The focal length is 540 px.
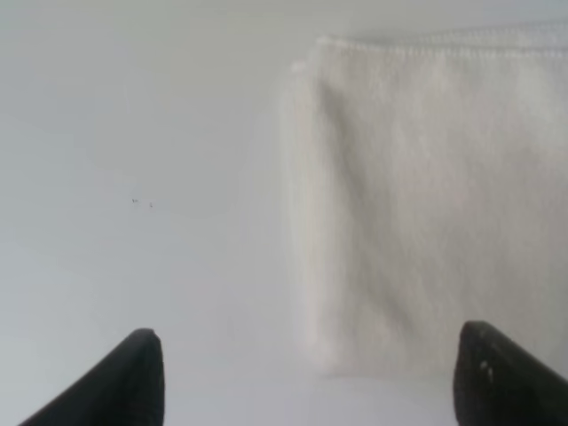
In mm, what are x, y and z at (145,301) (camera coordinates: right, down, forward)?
(-75, 49, 294)

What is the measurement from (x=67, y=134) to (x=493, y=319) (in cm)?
25.9

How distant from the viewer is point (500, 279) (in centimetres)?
27.9

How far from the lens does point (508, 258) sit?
0.28 metres

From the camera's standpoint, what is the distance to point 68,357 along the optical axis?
0.29 metres

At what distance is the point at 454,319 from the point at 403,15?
0.18 m

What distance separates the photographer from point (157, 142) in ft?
1.04

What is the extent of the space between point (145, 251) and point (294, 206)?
87 millimetres

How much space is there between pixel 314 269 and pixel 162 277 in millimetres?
84

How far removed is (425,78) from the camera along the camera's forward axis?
0.30 metres

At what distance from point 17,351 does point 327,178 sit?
0.19m

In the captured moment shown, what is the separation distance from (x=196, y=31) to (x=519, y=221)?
0.22 metres

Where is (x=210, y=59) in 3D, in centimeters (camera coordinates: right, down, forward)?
(-4.4, -9.1, 32.6)

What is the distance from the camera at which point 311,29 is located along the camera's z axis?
32.5 centimetres

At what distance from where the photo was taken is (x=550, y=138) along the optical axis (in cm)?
29.0

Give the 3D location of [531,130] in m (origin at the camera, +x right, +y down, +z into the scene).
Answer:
(0.132, -0.043, 0.291)

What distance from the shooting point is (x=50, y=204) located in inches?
12.32

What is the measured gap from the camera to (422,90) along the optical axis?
0.30 m
